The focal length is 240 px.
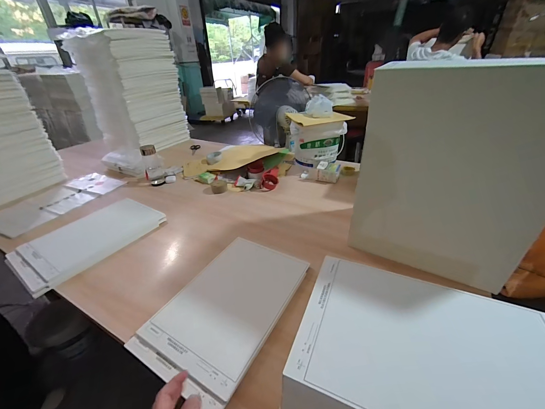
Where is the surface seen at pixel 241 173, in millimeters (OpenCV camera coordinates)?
(-154, -156, 1222)

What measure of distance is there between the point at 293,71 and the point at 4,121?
7.064ft

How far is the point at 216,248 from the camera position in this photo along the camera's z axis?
819 mm

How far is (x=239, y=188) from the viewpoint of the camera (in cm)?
111.3

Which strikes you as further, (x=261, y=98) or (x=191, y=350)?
(x=261, y=98)

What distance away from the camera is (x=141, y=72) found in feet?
4.68

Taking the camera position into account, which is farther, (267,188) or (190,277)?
(267,188)

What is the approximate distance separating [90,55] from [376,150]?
60.71 inches

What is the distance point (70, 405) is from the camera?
114.2 cm

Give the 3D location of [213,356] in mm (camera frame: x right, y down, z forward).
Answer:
(-120, 313, 500)

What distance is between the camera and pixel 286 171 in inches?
50.66

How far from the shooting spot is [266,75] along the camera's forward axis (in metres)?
2.41

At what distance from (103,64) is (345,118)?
1289 mm

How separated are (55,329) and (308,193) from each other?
1.36 m

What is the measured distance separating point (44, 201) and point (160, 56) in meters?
1.04

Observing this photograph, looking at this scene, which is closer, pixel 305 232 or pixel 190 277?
pixel 190 277

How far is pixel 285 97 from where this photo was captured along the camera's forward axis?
108.02 inches

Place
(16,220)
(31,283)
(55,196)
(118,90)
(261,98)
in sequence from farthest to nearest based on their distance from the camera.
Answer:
(261,98), (118,90), (55,196), (16,220), (31,283)

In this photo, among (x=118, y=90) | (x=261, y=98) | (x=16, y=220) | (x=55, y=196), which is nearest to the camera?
(x=16, y=220)

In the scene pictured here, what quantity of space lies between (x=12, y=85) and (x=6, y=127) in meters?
0.18

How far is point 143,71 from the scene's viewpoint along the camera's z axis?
1436 millimetres

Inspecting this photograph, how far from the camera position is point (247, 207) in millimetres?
1000

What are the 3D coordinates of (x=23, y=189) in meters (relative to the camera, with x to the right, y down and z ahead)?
(-1.179, -0.071, 1.149)
